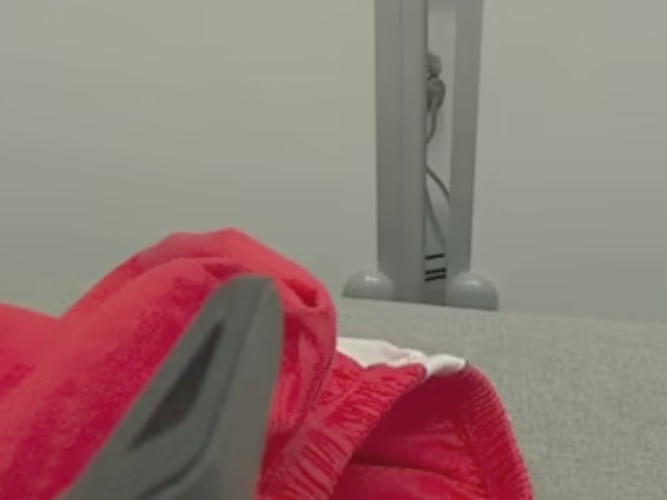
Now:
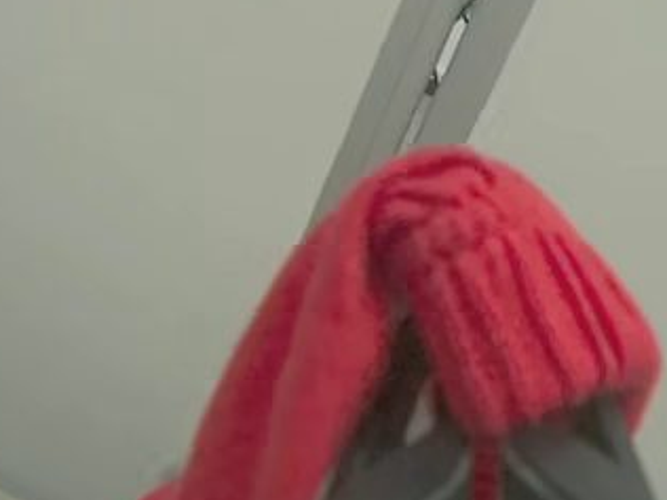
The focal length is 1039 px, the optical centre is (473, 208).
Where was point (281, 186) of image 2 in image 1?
out of view
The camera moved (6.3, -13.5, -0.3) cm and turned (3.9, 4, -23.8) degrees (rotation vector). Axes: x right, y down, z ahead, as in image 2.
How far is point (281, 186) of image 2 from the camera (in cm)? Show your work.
Same point in image 1: out of view, so can't triangulate
Depth ≈ 67.2 cm
